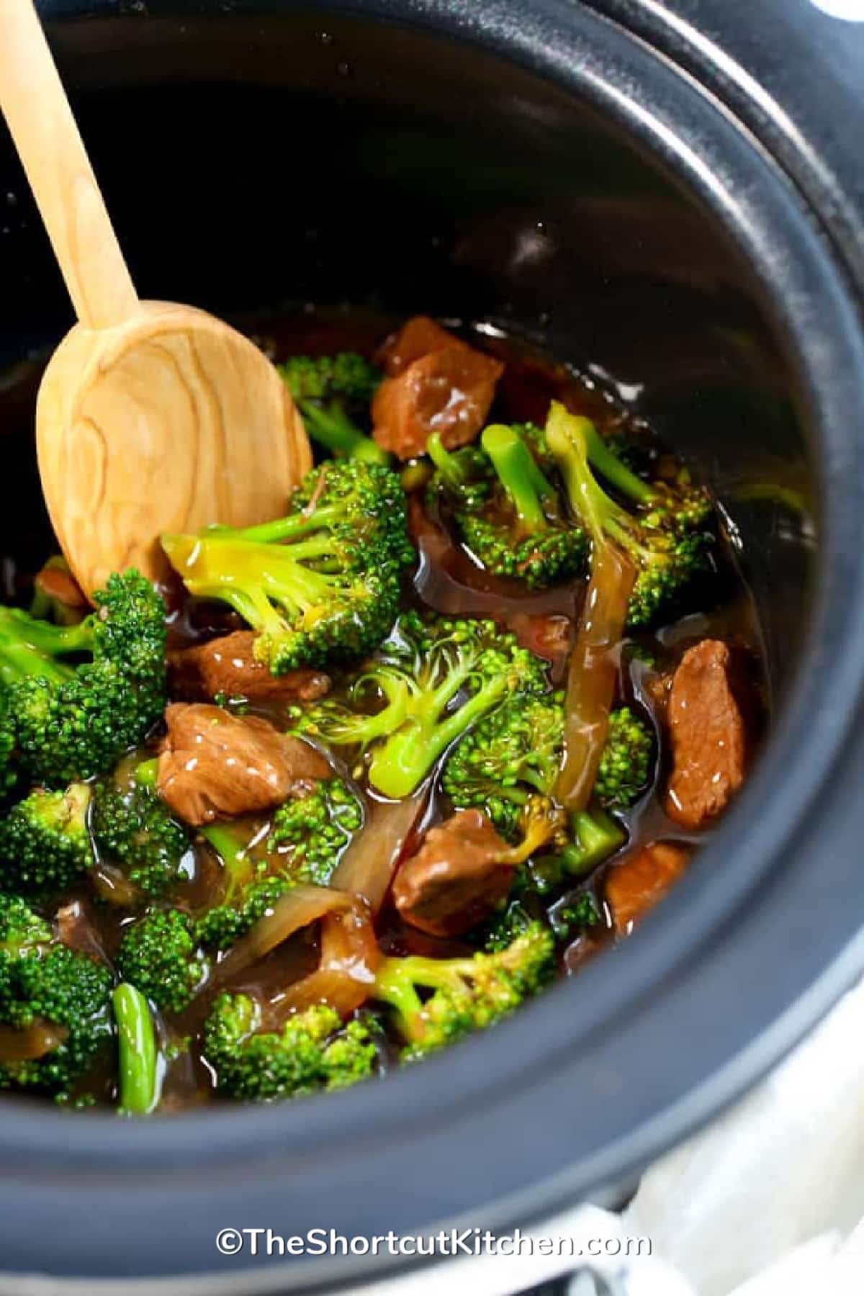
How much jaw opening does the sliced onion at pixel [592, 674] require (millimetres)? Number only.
11
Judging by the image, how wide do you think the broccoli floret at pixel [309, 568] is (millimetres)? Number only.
53
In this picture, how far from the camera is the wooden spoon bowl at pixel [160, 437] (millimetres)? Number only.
522
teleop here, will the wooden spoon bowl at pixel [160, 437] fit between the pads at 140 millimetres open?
yes
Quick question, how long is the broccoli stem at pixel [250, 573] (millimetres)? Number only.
42
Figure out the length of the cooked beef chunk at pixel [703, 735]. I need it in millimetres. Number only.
44
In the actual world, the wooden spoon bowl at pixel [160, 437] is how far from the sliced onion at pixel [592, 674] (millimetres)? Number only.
121
